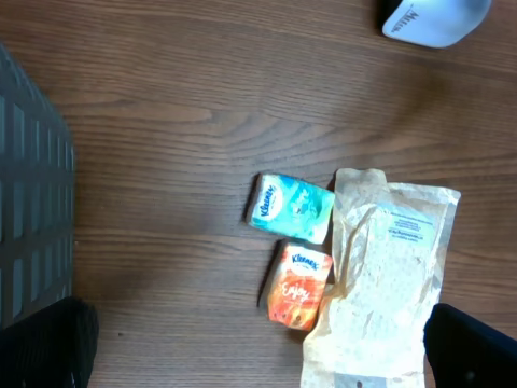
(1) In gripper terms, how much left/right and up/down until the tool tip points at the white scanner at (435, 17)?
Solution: Right 17.2 centimetres, up 7.9 centimetres.
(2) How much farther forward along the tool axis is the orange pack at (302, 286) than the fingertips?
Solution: 19.1 centimetres.
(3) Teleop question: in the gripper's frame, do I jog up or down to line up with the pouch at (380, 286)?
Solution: Down.
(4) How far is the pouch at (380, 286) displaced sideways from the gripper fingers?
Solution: Right 11.9 centimetres.
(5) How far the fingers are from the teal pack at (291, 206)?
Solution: 23.6 centimetres.
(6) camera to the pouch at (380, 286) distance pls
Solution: 33.8 centimetres.
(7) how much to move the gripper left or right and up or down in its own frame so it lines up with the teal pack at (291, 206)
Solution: Right 3.1 centimetres, down 8.1 centimetres.
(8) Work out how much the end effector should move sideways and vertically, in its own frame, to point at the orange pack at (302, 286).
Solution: Right 4.2 centimetres, down 15.2 centimetres.
